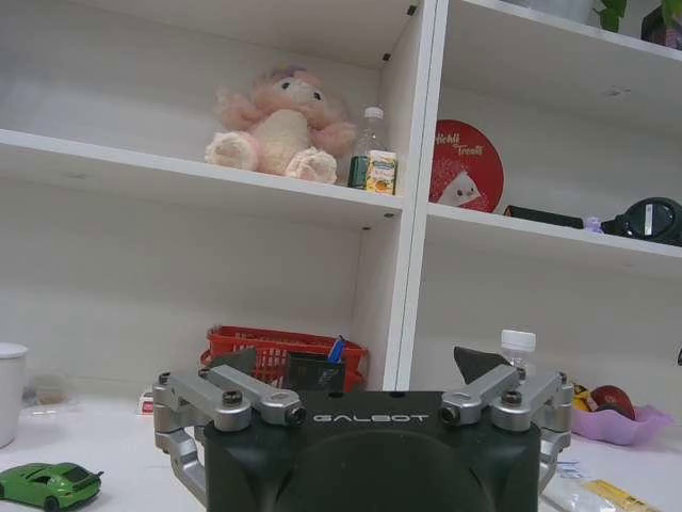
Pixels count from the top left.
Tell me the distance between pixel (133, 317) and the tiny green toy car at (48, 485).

That's roughly 45.1 cm.

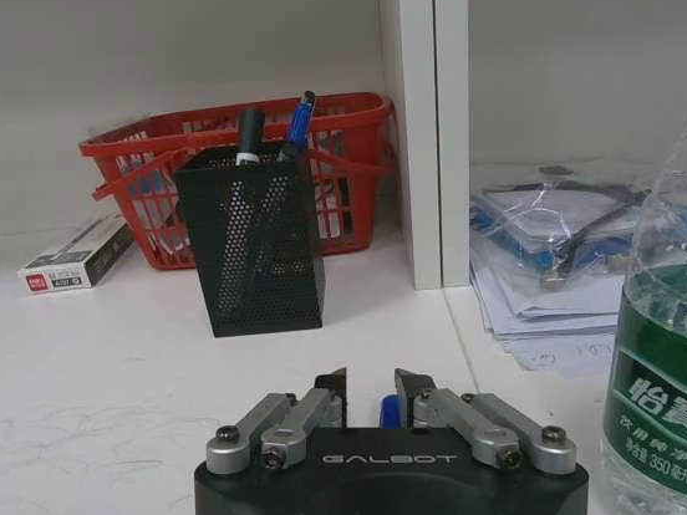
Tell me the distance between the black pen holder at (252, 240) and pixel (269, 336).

That's roughly 6.5 cm.

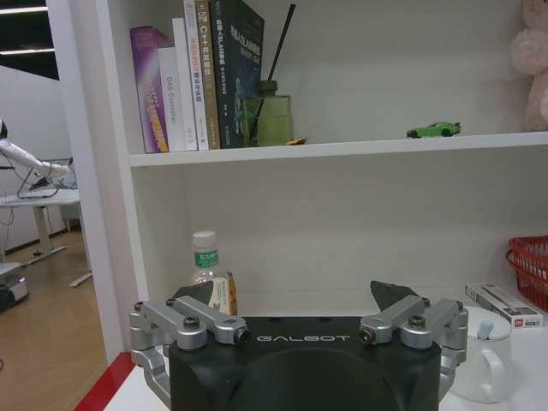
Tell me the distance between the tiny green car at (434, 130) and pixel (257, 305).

That's roughly 49.8 cm.

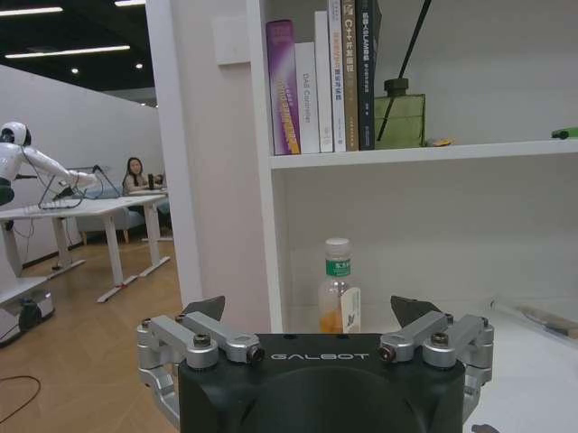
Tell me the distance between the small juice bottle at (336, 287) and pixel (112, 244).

That's roughly 290.4 cm.

